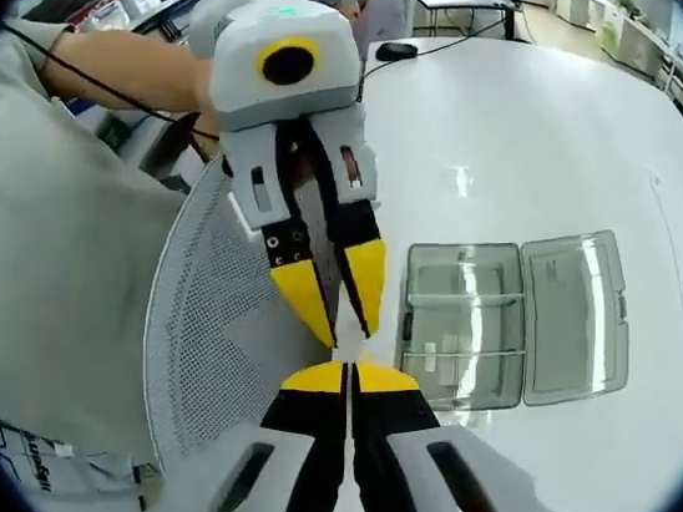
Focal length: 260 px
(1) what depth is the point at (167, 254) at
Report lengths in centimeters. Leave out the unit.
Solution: 20.2
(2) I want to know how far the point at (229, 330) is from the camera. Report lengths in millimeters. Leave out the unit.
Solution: 237
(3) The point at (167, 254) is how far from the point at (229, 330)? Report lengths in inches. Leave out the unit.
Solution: 3.7
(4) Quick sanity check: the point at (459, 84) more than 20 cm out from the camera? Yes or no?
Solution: Yes.
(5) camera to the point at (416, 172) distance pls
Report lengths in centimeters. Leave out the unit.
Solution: 34.3
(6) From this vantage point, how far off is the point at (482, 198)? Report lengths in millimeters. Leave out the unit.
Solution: 300
